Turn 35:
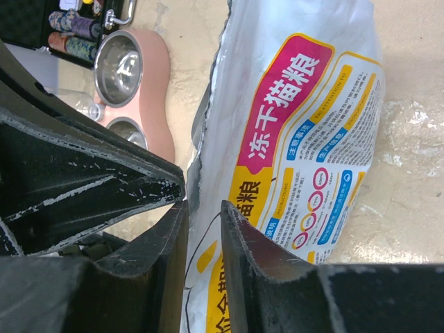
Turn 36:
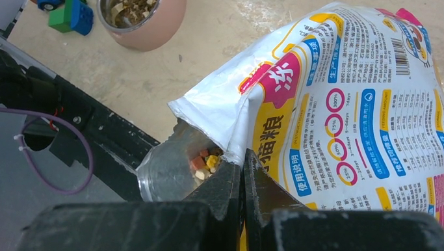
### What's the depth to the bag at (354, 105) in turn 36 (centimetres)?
The bag at (354, 105) in turn 36 appears at a camera distance of 20.9 cm.

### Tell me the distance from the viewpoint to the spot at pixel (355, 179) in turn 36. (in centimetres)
The spot at pixel (355, 179) in turn 36 appears at a camera distance of 20.5 cm.

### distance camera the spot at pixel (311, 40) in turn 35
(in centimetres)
By my estimate, the spot at pixel (311, 40) in turn 35 is 15.7 cm from the camera.

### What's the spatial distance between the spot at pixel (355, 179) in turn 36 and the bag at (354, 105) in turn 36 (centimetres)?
Measured in 3D, the distance from the spot at pixel (355, 179) in turn 36 to the bag at (354, 105) in turn 36 is 5.6 cm.

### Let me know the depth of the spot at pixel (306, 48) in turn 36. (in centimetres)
The depth of the spot at pixel (306, 48) in turn 36 is 17.3 cm.

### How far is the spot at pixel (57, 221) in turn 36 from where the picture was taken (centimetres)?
In camera coordinates, the spot at pixel (57, 221) in turn 36 has a depth of 3.4 cm.

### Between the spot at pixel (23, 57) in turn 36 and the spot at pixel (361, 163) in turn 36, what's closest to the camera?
Of the two, the spot at pixel (23, 57) in turn 36 and the spot at pixel (361, 163) in turn 36, the one nearest the camera is the spot at pixel (361, 163) in turn 36.

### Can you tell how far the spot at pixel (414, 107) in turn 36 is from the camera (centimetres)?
Looking through the camera, the spot at pixel (414, 107) in turn 36 is about 24.1 cm away.

